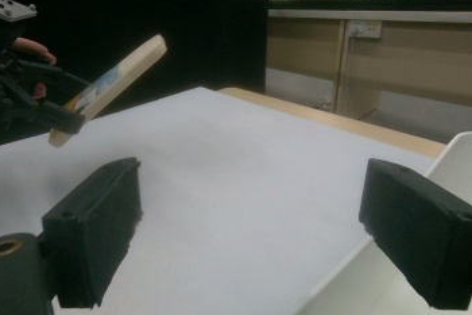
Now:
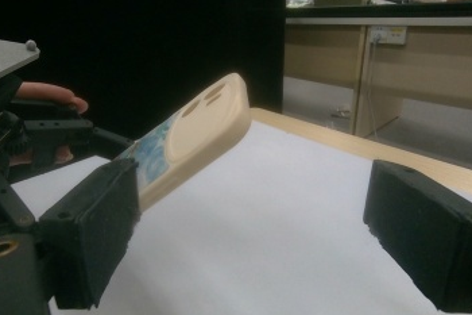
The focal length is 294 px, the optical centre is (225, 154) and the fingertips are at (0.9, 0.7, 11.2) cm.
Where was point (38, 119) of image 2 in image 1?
[26, 60]
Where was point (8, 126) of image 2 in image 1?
[11, 57]
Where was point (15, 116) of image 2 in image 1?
[14, 54]
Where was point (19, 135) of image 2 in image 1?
[16, 66]
